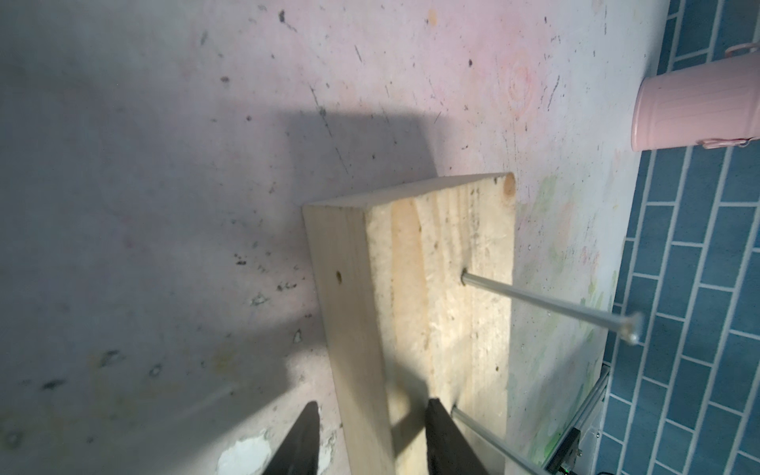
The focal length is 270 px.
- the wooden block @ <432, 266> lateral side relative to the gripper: Right
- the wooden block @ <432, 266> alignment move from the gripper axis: Right 0.8 inches and up 1.8 inches
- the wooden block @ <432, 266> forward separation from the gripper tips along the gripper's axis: 0.5 inches
